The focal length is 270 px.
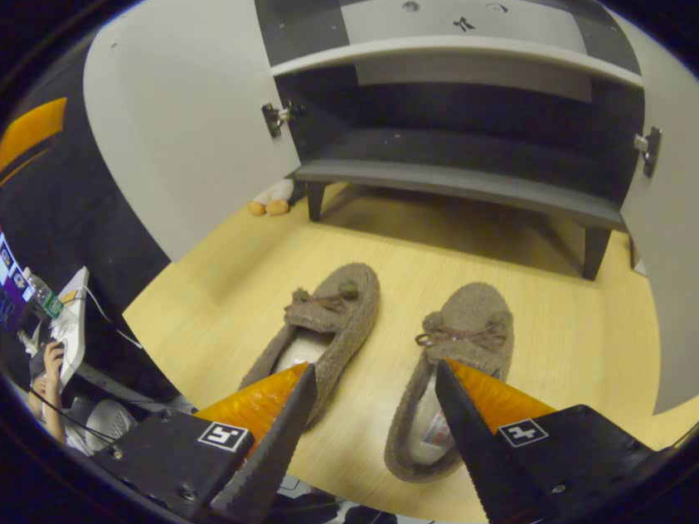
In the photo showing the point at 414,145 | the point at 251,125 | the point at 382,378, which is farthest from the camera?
the point at 414,145

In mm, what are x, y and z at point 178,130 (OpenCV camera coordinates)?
(-195, -166, 217)

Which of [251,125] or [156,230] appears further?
[251,125]

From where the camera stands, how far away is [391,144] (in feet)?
1.334

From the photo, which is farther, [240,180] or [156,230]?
[240,180]

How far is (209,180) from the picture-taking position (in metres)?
0.280

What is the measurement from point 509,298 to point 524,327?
46 millimetres

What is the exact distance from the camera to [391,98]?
1.524ft

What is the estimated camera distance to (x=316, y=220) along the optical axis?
0.487 meters

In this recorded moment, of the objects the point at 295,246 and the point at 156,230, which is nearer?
the point at 156,230

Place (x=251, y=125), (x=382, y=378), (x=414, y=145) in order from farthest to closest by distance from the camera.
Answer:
(x=414, y=145), (x=251, y=125), (x=382, y=378)

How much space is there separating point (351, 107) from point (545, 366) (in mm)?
602

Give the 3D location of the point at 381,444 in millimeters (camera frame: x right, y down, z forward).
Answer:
(24, 185, 183)

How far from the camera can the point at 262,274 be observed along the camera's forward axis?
1.323 ft

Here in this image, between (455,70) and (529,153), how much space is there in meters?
0.252

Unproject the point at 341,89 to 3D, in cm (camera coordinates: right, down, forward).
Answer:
(-2.4, -39.6, 43.2)

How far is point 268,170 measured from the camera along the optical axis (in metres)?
0.353

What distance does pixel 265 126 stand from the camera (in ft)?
1.049

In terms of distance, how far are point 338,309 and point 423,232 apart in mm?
228

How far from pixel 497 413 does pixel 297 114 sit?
1.518 ft

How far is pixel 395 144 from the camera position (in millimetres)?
403

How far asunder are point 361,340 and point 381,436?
11.0 cm

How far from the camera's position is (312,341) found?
0.252 metres
